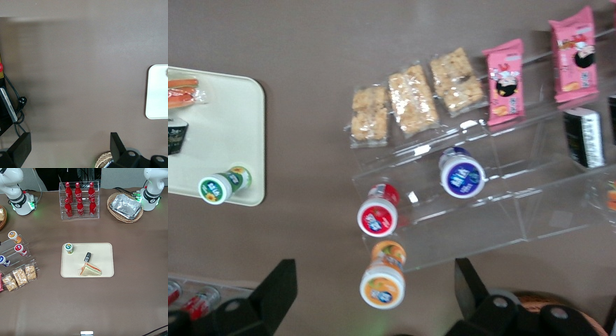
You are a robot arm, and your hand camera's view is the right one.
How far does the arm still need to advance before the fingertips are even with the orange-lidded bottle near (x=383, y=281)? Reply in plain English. Ignoring sideways offset, the orange-lidded bottle near (x=383, y=281) is ahead of the fingertips along the approach axis by 17 centimeters.
